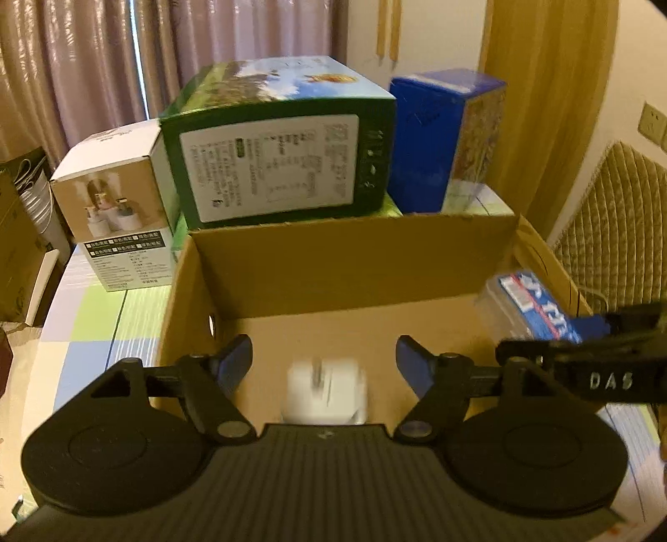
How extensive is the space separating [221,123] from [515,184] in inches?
27.97

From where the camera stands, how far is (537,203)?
74.0cm

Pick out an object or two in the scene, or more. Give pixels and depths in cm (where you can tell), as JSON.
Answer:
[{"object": "green carton", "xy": [279, 154], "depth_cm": 25.5}, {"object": "white plug adapter", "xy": [325, 394]}, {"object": "blue milk carton", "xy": [442, 138], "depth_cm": 30.5}, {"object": "blue label", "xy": [527, 307], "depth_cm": 16.8}, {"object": "white carton", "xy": [117, 217], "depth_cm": 28.4}, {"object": "open brown cardboard box", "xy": [350, 267], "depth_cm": 30.1}]

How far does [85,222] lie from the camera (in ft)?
0.902

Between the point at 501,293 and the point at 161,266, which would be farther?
the point at 161,266

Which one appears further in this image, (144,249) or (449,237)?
(144,249)

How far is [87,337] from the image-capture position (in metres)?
0.305

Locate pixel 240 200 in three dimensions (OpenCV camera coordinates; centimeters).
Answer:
(-7.9, -6.0, 27.7)

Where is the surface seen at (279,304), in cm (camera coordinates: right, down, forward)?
(-5.0, 4.2, 33.0)

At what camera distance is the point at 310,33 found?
98.4 centimetres

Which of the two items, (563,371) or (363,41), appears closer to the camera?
(563,371)

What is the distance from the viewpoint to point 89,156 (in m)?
0.255

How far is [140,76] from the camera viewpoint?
884 mm

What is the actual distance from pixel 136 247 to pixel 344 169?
0.830ft

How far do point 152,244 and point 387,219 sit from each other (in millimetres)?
262

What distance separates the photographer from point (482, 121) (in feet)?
1.163

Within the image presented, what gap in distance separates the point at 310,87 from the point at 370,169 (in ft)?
0.315

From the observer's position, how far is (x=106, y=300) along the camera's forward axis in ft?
1.140
